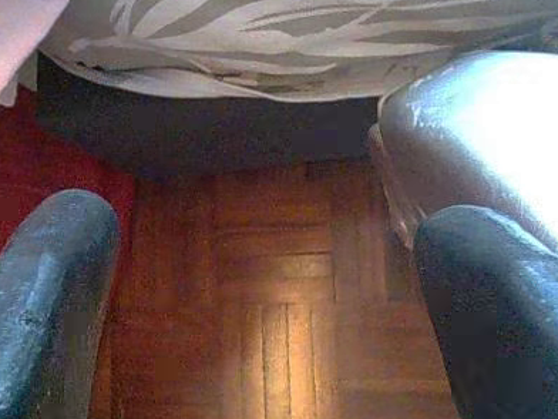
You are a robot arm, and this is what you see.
Q: Guess how far point (x=154, y=27) is from the lens.
A: Estimated at 29.3 cm.
Q: What is the depth value of the wooden parquet floor at pixel (x=259, y=342)?
A: The wooden parquet floor at pixel (x=259, y=342) sits about 62.0 cm away.
Q: Estimate the distance between the camera and point (x=440, y=319).
A: Roughly 10.0 cm from the viewpoint.
Q: Tell me the distance from the camera to point (x=106, y=207).
A: Around 9.9 cm.
Q: Depth comparison between point (x=46, y=248) and point (x=229, y=244): which is farther?
A: Point (x=229, y=244) is deeper.
Q: How distant is point (x=106, y=207) from the wooden parquet floor at pixel (x=259, y=342)?
A: Estimated: 54.2 cm.
Q: Is point (x=67, y=305) in front of point (x=487, y=213), as seen from the camera?
A: Yep
